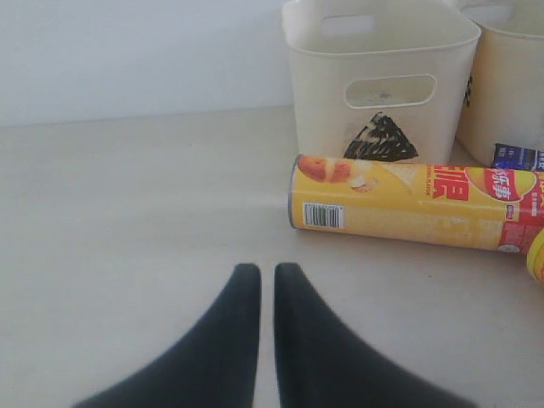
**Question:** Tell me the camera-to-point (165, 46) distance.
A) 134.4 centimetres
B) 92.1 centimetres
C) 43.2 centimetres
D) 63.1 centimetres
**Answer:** D

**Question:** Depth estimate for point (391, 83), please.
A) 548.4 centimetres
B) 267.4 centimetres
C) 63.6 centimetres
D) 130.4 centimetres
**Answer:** C

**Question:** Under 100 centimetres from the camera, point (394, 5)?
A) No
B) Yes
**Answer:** B

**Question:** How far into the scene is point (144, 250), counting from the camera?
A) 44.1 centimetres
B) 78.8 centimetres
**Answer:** A

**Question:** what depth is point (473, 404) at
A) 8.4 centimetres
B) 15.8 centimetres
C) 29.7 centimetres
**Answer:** C

